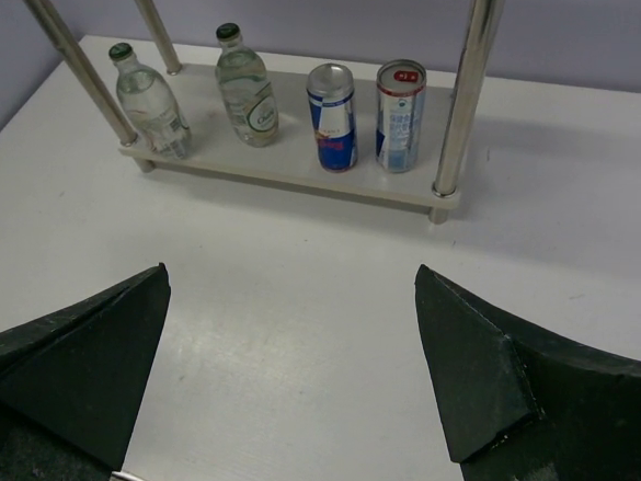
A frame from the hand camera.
1. Does the white legs seen at x=460, y=83 lie closer than 200 millimeters to the tips of the claw?
[a] Yes
[b] No
[b]
